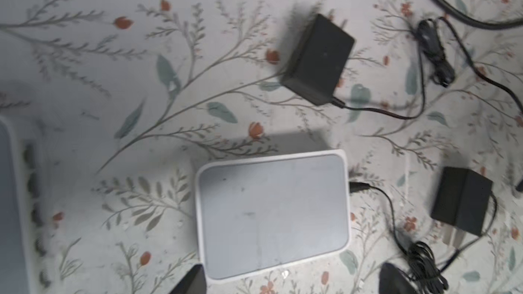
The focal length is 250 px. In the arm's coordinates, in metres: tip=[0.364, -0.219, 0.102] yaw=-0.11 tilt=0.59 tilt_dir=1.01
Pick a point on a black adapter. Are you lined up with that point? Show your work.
Black adapter: at (466, 187)
Spot straight below the gripper: (258, 227)
Error right in the image ~ 0.179 m
Error up in the image ~ 0.016 m
Image right, in the arm's axes = (cos(yaw), sin(yaw)) = (cos(-0.11), sin(-0.11)) = (0.994, -0.110)
Image up, in the arm's axes = (-sin(yaw), cos(yaw)) = (0.110, 0.994)
Move = error right * image right + error up * image up = 0.179 * (0.994, -0.110) + 0.016 * (0.110, 0.994) = (0.180, -0.004) m
Goal = tip + move = (0.364, -0.219) + (0.180, -0.004) = (0.544, -0.223) m
Distance to move = sqrt(0.180**2 + (-0.004)**2) = 0.180 m
Lined up (within 0.02 m)? 0.180 >= 0.02, so no
